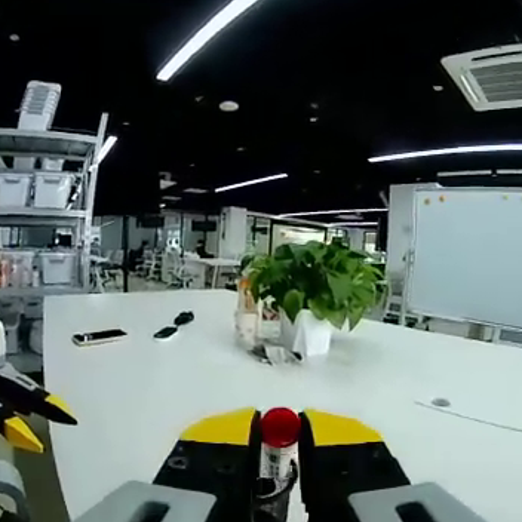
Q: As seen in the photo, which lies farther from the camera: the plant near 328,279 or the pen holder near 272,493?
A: The plant.
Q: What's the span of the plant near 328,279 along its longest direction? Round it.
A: 36 cm.
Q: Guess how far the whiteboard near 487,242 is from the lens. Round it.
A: 109 cm.
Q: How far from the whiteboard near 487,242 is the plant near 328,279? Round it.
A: 89 cm.
